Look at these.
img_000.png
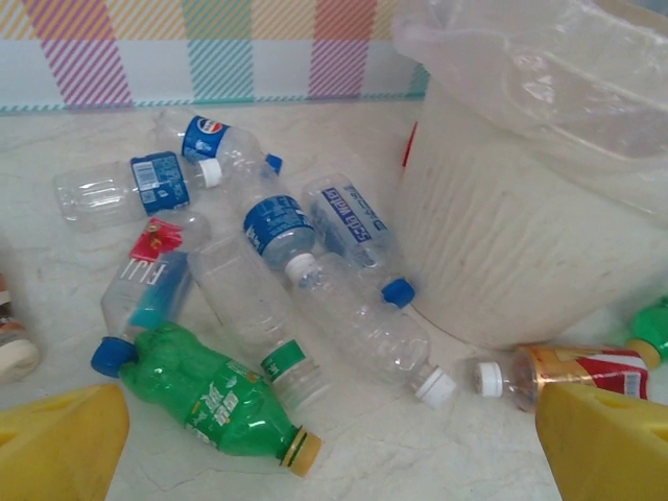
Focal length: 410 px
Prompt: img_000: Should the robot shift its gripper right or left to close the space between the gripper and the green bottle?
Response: left

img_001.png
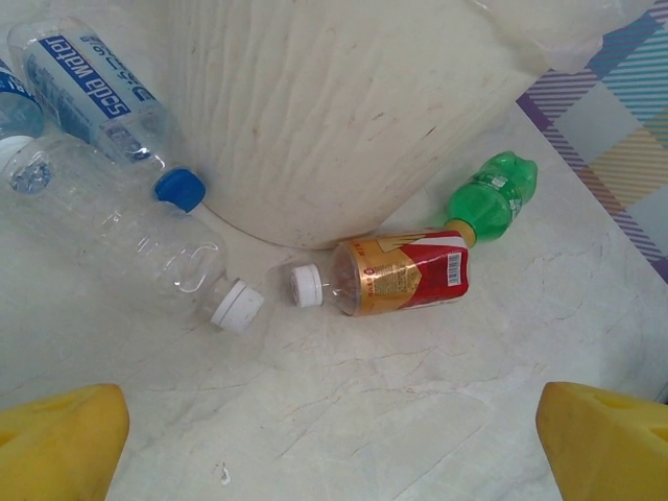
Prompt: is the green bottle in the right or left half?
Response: right

